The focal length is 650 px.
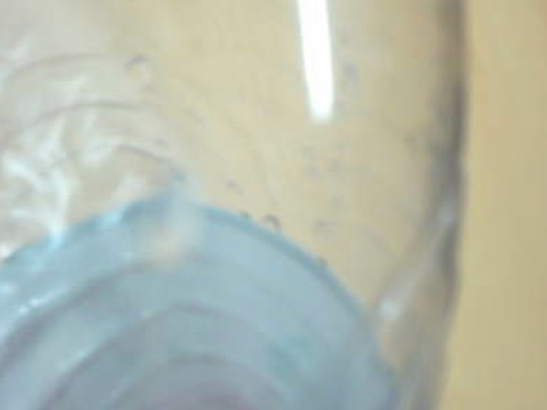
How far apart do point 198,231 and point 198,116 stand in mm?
57

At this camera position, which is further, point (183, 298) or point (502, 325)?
point (502, 325)

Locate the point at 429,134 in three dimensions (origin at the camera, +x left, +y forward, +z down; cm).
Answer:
(-11.0, 46.4, -5.0)

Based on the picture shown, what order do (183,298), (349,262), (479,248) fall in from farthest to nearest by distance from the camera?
1. (479,248)
2. (349,262)
3. (183,298)

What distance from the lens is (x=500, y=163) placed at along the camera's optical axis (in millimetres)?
548

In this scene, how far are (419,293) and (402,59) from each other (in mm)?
160

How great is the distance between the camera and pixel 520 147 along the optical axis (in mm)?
587

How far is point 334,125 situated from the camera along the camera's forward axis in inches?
15.22

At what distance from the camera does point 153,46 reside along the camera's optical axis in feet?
0.987

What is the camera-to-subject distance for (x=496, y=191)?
0.535 m

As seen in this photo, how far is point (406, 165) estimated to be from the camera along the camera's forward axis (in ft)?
1.440

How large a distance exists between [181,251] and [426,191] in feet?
0.728

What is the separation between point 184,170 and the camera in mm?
303

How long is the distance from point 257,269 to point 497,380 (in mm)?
259

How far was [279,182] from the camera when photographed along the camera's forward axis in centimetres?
34.6

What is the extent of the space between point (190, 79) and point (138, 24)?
3.5 centimetres

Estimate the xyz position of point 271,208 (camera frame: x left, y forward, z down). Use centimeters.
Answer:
(0.1, 33.8, 0.2)

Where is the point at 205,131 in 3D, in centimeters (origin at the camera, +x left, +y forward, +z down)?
(3.3, 31.5, -3.6)

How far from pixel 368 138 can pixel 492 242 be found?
6.64 inches

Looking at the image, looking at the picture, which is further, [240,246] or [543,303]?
[543,303]

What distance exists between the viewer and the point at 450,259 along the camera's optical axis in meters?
0.466

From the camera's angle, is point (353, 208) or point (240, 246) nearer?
point (240, 246)

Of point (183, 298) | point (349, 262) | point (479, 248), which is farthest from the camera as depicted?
point (479, 248)
